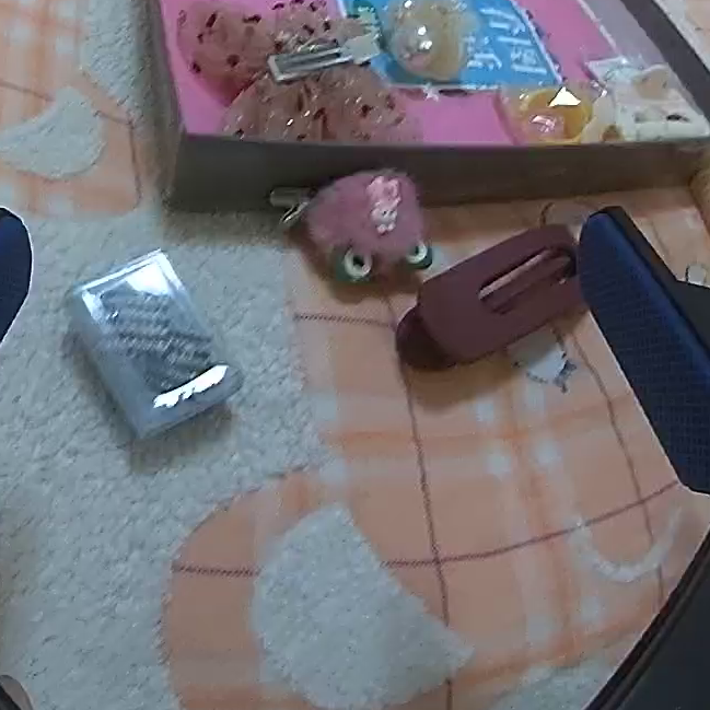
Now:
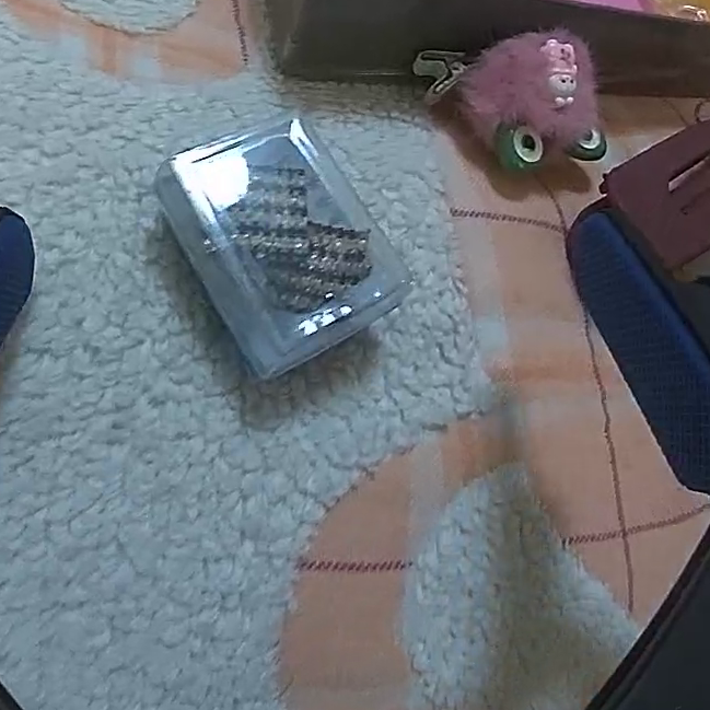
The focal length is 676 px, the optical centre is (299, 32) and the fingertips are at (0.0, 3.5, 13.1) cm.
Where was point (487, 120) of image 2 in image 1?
[325, 243]
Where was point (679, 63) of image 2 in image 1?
[518, 177]
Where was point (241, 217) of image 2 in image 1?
[121, 328]
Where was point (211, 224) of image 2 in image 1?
[102, 332]
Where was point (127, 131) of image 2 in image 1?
[47, 260]
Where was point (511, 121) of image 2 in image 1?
[342, 245]
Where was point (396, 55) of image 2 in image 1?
[254, 193]
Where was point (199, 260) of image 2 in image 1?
[96, 356]
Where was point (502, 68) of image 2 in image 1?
[335, 203]
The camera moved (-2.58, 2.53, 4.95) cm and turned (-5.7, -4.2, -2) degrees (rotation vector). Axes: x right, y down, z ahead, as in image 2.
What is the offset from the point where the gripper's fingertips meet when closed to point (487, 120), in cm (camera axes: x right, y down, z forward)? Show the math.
Same point in image 1: (325, 243)
Lens distortion: small
With the camera's turn undone = (325, 243) rotated by (5.7, 4.2, 2) degrees = (367, 174)
Disparity in x = 367 - 487 = -120 px
Pixels from centre = 367 - 299 = 68 px
Depth = (focal length * move right - pixels from centre * move ahead) / disparity = (676 * (-2.58) - 68 * 4.95) / (-120) = (-1744.08 - 336.6) / (-120) = -2080.68 / (-120) = 17.3 cm
Right of the camera ~ 5.0 cm
Down from the camera ~ 2.3 cm
Offset = (right, down, depth) - fingertips = (5.0, 2.3, 17.3) - (0.0, 3.5, 13.1) = (5.0, -1.2, 4.2) cm
Between the fingers? no
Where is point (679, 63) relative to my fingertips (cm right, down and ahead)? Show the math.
Same point in image 1: (518, 177)
Lens distortion: too large to triangulate
Estimated depth ~ 20.3 cm
Right of the camera ~ 12.9 cm
Down from the camera ~ 1.1 cm
Offset = (right, down, depth) - fingertips = (12.9, 1.1, 20.3) - (0.0, 3.5, 13.1) = (12.9, -2.4, 7.2) cm
Between the fingers? no
